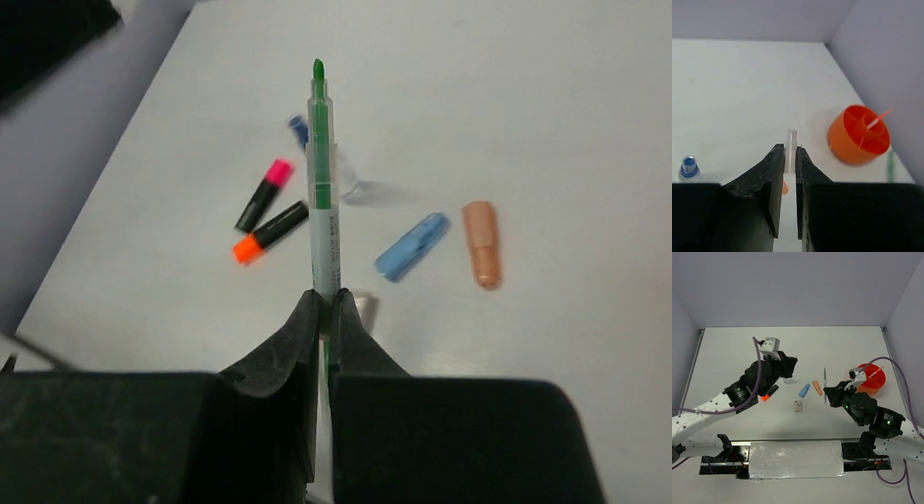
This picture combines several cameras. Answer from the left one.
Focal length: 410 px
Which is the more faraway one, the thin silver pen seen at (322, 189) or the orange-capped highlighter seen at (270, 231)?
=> orange-capped highlighter
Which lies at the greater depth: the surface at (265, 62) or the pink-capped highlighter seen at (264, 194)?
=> surface at (265, 62)
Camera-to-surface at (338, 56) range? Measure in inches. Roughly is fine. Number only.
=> 23
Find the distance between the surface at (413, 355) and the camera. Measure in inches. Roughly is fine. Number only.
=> 15
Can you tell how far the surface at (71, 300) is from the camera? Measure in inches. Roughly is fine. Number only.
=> 24
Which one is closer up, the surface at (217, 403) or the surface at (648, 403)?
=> surface at (217, 403)
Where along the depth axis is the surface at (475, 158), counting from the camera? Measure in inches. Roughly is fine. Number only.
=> 17
